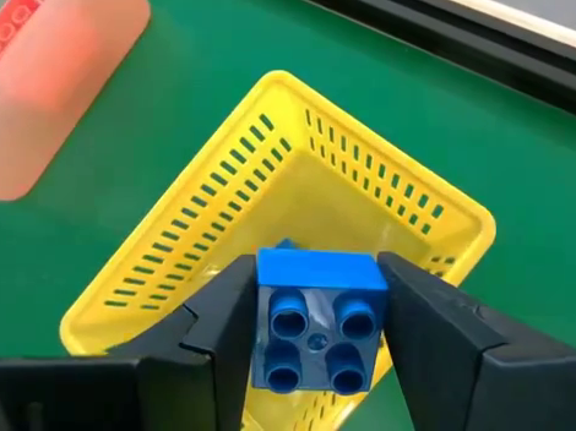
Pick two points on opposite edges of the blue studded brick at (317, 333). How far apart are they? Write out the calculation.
Real size ≈ 3.4 cm
Endpoints: (314, 390), (323, 251)
Size in pixels = sqrt((323 - 314)^2 + (390 - 251)^2) = 139 px
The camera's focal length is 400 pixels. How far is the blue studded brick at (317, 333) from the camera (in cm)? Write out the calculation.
Distance = focal length * real size / size in pixels = 400 * 3.4 / 139 = 9.8 cm
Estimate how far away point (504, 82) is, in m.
0.211
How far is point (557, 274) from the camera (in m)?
0.186
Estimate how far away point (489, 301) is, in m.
0.191
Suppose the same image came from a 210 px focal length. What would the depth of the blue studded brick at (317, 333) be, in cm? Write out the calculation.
Distance = focal length * real size / size in pixels = 210 * 3.4 / 139 = 5.1 cm
